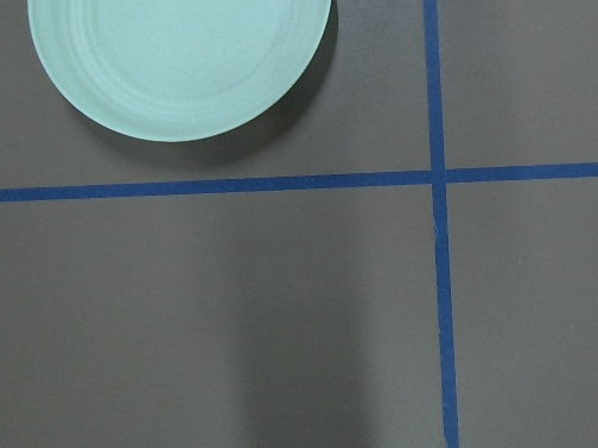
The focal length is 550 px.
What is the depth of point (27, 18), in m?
0.440
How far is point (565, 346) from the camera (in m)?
0.383
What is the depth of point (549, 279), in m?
0.388
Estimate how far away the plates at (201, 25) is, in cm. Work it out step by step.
True size ≈ 22.4 cm
Opposite edges: (30, 25), (326, 25)
Apparent size = 326 − 30 = 296 px
Depth = focal length × true size ÷ apparent size = 550 × 22.4 ÷ 296 = 41.6 cm
